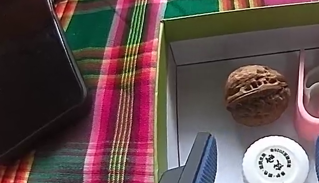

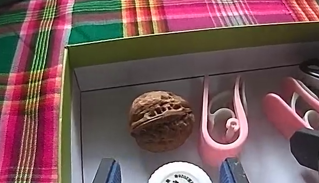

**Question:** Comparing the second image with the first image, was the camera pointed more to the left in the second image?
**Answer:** no

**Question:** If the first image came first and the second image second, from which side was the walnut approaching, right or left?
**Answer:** right

